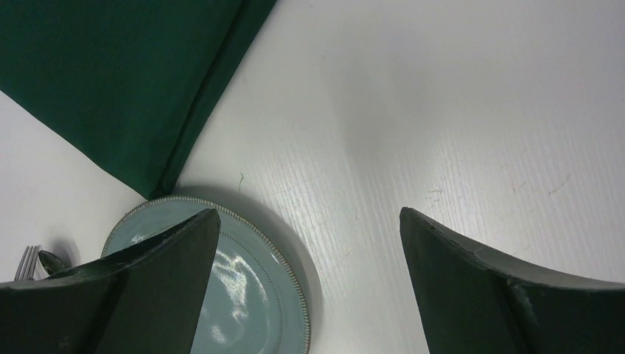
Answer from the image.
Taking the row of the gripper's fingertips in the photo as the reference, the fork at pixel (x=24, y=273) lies below it.
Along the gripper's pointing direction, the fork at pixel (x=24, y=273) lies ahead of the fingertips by 5.9 cm.
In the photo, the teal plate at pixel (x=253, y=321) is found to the left of the gripper.
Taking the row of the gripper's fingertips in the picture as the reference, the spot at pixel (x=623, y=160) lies above it.
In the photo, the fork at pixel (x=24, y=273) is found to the left of the gripper.
